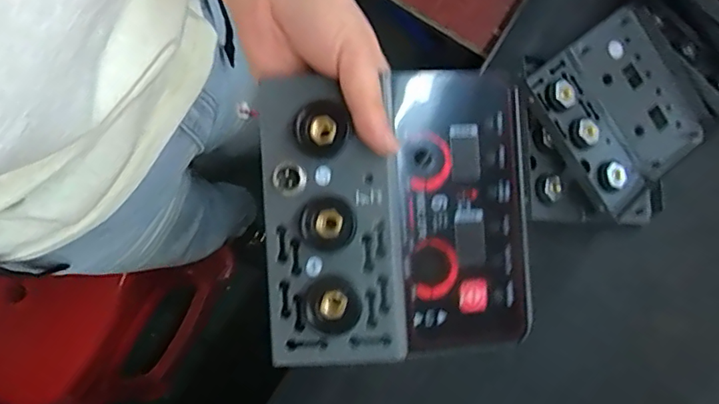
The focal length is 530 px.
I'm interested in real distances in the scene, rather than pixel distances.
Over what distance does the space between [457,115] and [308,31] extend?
9.5cm

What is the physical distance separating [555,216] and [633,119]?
0.398ft

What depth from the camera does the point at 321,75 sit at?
281mm

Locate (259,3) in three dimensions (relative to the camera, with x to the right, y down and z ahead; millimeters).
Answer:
(-52, -103, 273)

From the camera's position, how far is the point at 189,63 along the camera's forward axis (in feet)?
1.191

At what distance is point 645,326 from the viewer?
0.525 meters

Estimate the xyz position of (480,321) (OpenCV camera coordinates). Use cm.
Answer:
(6.8, 6.7, 29.4)

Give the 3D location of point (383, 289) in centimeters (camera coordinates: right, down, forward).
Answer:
(1.3, 4.7, 28.3)

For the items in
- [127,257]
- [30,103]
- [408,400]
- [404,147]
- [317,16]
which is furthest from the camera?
[127,257]

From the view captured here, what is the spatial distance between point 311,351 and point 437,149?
0.130m

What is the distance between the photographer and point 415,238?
0.291 meters

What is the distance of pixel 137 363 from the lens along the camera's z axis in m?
1.010

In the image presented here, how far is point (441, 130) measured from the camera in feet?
0.975

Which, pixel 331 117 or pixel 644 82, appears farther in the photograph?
pixel 644 82

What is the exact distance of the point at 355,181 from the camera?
0.937 feet

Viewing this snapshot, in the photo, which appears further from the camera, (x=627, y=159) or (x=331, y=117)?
(x=627, y=159)

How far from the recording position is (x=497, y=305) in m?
0.299

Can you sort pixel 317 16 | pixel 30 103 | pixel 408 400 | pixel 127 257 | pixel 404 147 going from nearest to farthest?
1. pixel 30 103
2. pixel 317 16
3. pixel 404 147
4. pixel 408 400
5. pixel 127 257

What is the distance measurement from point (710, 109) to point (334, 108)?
1.387ft

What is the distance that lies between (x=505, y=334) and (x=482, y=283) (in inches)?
1.24

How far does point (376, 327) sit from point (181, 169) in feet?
0.794

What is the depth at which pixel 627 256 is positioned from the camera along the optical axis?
0.517 m

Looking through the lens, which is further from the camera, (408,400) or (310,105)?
(408,400)
